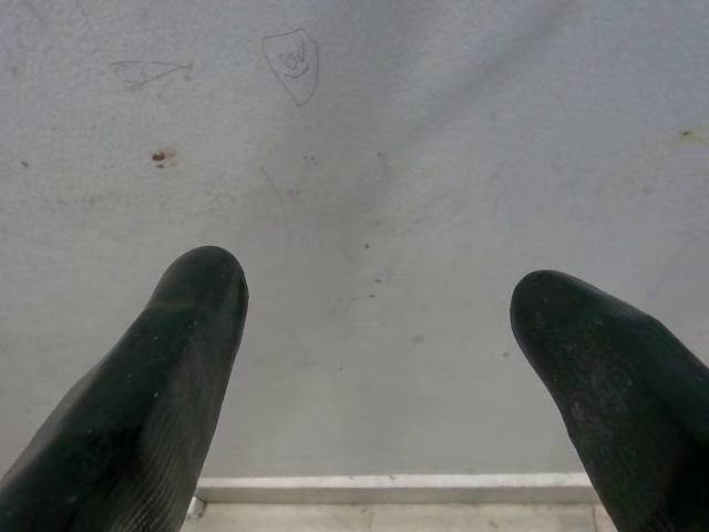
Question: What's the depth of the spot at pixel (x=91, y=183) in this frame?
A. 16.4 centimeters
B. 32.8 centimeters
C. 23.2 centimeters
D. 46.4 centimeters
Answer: B

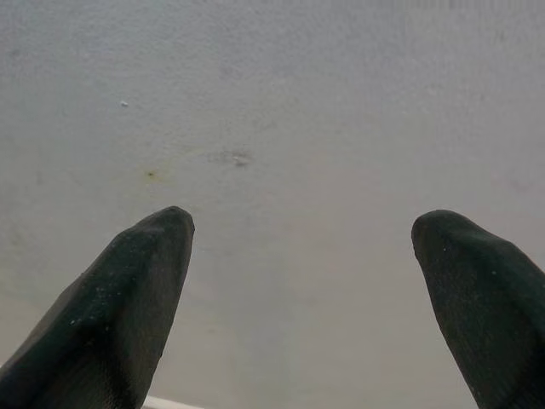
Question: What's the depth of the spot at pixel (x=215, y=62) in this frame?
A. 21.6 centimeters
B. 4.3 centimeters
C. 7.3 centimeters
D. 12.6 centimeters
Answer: A

